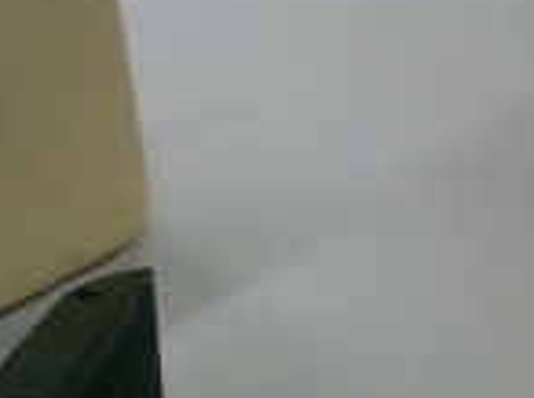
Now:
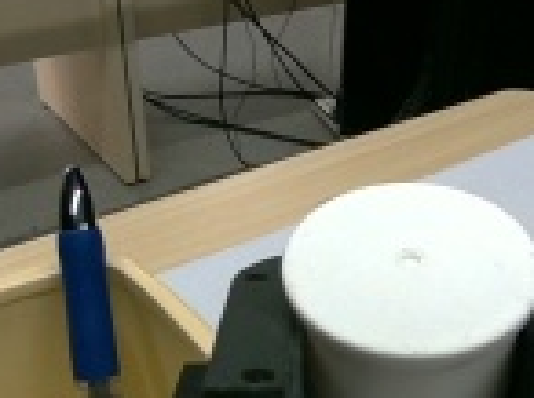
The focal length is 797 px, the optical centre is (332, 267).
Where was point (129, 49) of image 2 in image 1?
out of view
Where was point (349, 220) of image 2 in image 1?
out of view
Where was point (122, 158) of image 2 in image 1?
hidden
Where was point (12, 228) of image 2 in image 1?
out of view
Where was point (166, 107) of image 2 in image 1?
out of view
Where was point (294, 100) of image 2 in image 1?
out of view
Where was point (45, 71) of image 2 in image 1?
out of view
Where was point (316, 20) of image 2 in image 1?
out of view
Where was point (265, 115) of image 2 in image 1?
out of view
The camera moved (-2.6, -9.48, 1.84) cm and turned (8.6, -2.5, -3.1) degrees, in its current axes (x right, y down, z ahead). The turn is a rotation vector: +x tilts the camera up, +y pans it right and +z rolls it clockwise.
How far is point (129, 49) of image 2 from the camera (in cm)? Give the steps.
Match in image 1: out of view, so can't triangulate
Estimated depth ≈ 166.6 cm
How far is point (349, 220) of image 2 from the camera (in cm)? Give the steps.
Match in image 1: out of view, so can't triangulate
Estimated depth ≈ 9.5 cm
